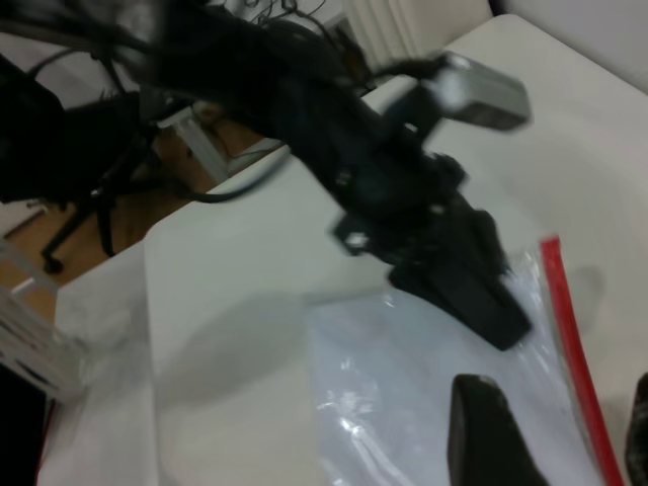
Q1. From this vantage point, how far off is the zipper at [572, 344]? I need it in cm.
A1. About 44.9 cm from the camera.

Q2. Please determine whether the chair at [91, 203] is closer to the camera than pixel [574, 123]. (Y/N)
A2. N

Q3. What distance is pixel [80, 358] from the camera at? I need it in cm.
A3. Roughly 79.2 cm from the viewpoint.

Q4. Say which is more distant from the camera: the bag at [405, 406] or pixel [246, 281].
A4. Pixel [246, 281], it's more distant.

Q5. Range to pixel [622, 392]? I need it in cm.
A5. 41.6 cm, roughly.

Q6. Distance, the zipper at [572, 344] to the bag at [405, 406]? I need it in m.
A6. My estimate is 0.139 m.

